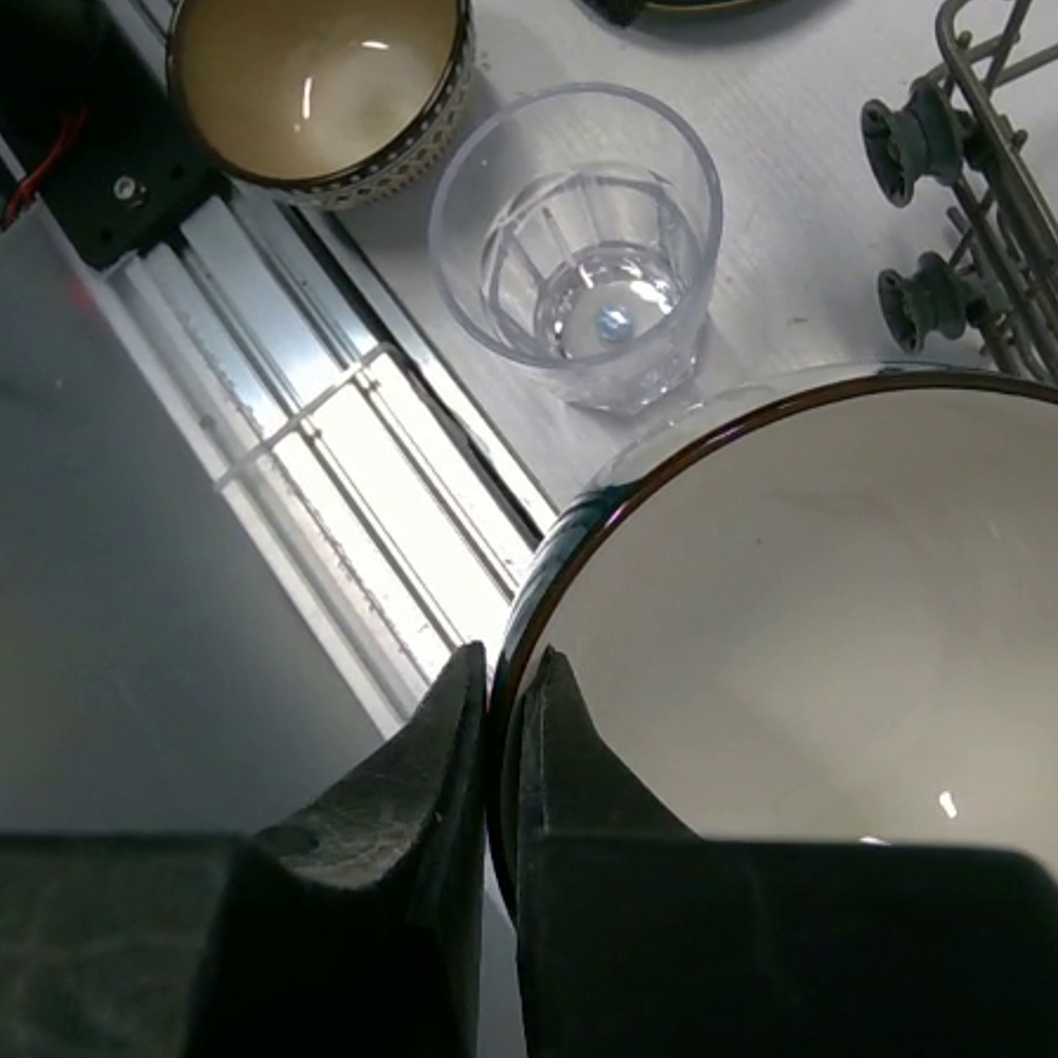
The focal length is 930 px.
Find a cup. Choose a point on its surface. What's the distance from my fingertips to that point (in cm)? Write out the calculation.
Where the fingertips would meet: pixel (511, 670), depth ≈ 14.9 cm
Cup: pixel (586, 242), depth ≈ 34.1 cm
Ahead = object depth - fingertip depth = 34.1 - 14.9 = 19.2 cm
Right of the fingertips ≈ 2.1 cm
Down from the fingertips ≈ -13.3 cm
Straight-line distance = √(ahead² + right² + down²) = √(19.2² + 2.1² + (-13.3)²) = 23.5 cm
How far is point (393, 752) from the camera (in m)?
0.10
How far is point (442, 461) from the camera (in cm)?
35.5
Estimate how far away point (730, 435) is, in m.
0.12
